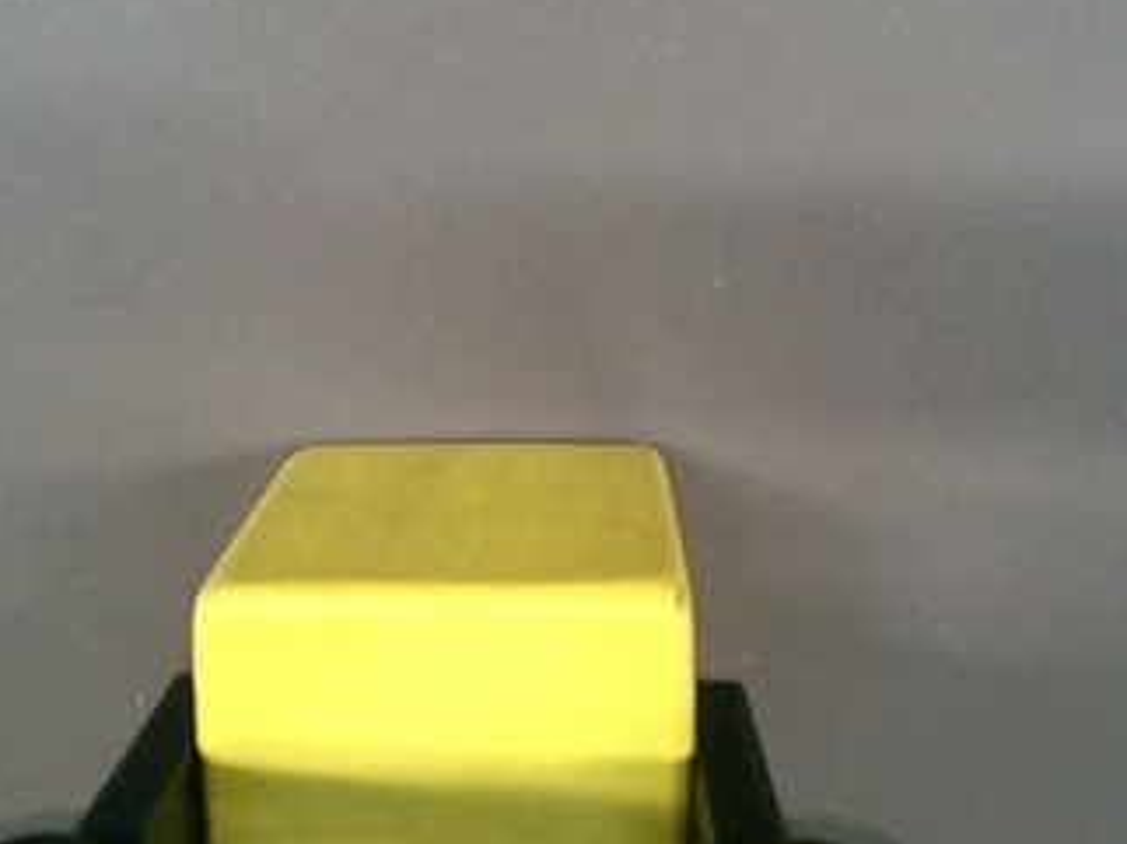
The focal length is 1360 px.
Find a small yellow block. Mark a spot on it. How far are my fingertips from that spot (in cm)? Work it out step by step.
Where the fingertips would meet: pixel (465, 758), depth: about 16.4 cm
Small yellow block: pixel (442, 768), depth: about 13.4 cm
Ahead = object depth - fingertip depth = 13.4 - 16.4 = -3.0 cm
Right of the fingertips: about 0.0 cm
Down from the fingertips: about -1.0 cm
Total distance = sqrt(ahead^2 + right^2 + down^2) = sqrt((-3.0)^2 + 0.0^2 + (-1.0)^2) = 3.2 cm
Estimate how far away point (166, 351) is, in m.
0.176
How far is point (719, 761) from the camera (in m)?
0.135
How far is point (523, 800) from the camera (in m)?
0.134
